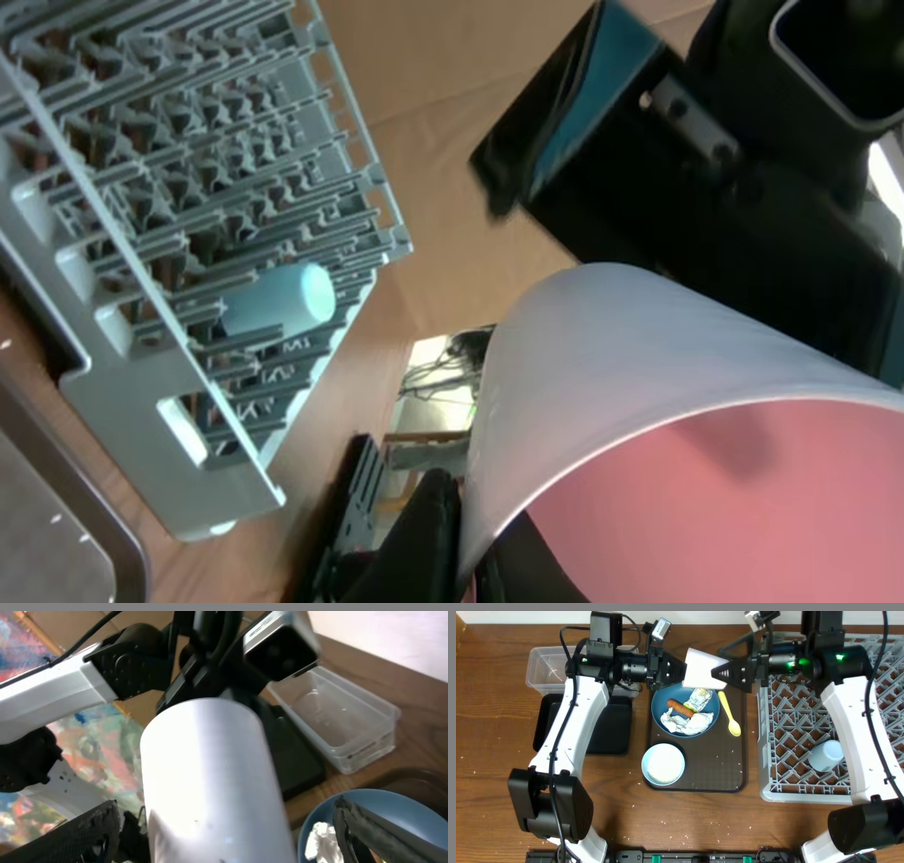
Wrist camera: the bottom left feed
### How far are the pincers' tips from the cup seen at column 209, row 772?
0.8 in.

